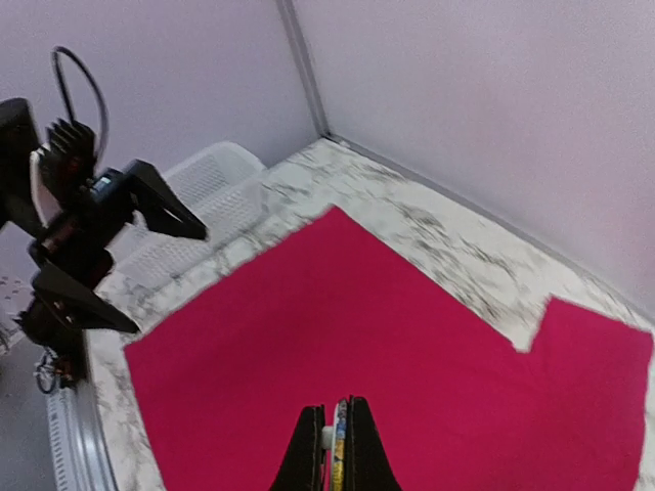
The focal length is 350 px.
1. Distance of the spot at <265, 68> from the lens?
76.2 cm
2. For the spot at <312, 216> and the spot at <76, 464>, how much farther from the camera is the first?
28.0 cm
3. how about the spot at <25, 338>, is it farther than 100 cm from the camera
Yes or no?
no
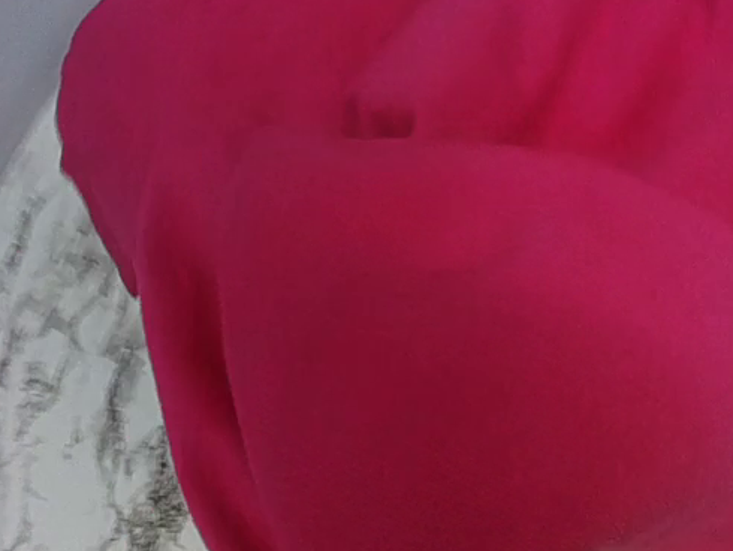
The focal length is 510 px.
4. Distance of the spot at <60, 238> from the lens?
35.2 cm
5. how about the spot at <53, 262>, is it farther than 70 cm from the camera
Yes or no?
no
